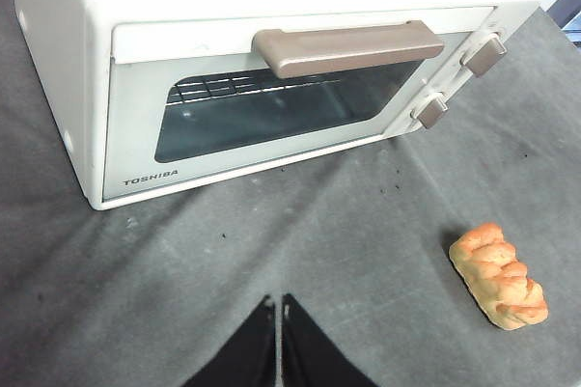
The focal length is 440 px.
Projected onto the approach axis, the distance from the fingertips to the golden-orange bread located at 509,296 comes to 236 mm.
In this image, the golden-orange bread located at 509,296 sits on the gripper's right.
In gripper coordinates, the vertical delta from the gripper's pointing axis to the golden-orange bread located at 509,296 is 152 mm down.
